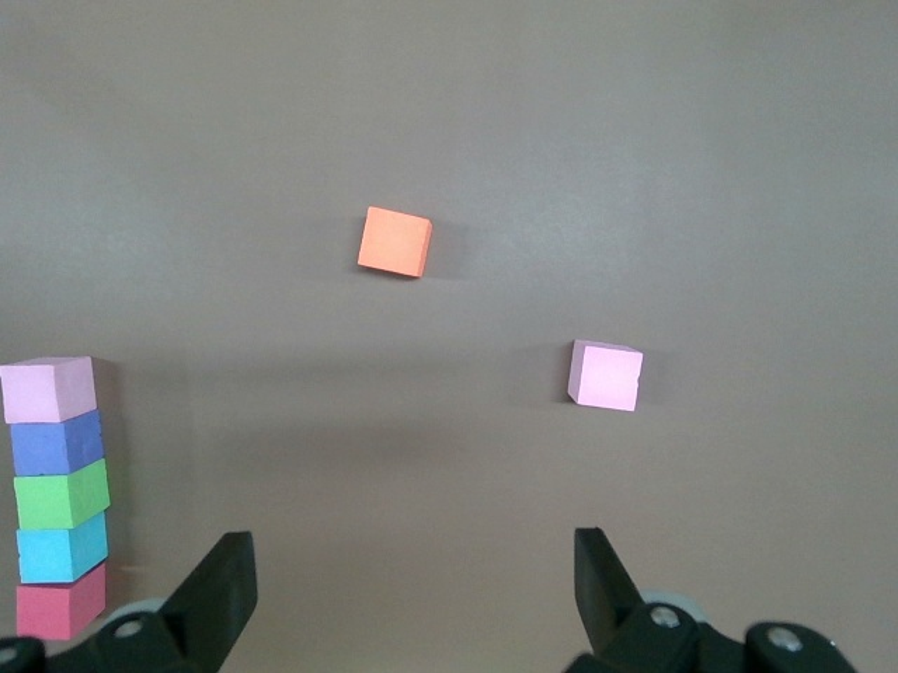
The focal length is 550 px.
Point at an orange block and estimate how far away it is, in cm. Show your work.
Position in the image: (396, 243)
Endpoints: (361, 236), (428, 249)
Apparent size = √((428 - 361)² + (249 - 236)²) = 68 px
Physical size ≈ 6.9 cm
Distance = focal length × physical size / apparent size = 550 × 6.9 / 68 = 55.8 cm
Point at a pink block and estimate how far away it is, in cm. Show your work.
Position in the image: (605, 375)
Endpoints: (599, 406), (608, 345)
Apparent size = √((608 - 599)² + (406 - 345)²) = 62 px
Physical size ≈ 6.4 cm
Distance = focal length × physical size / apparent size = 550 × 6.4 / 62 = 56.8 cm
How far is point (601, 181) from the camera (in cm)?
59.2
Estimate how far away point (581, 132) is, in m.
0.59
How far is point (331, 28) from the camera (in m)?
0.58
